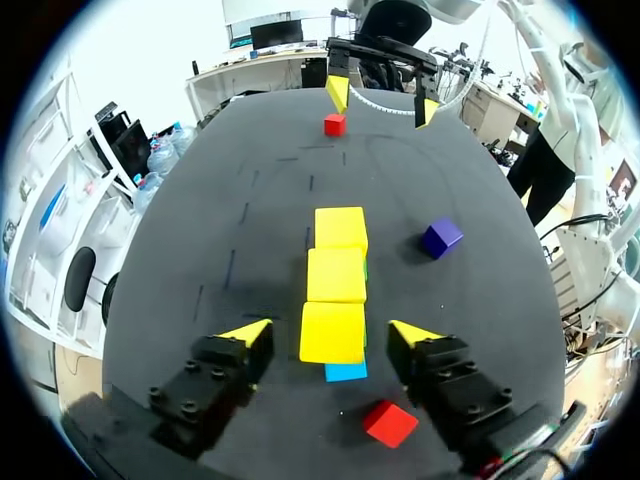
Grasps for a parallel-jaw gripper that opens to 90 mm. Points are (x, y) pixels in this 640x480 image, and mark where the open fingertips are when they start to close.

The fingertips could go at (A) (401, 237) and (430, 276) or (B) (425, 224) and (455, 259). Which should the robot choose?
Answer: B

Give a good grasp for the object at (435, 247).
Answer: [[420, 223], [455, 263]]

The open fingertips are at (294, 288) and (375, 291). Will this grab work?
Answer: Yes

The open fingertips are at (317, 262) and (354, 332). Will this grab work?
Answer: No

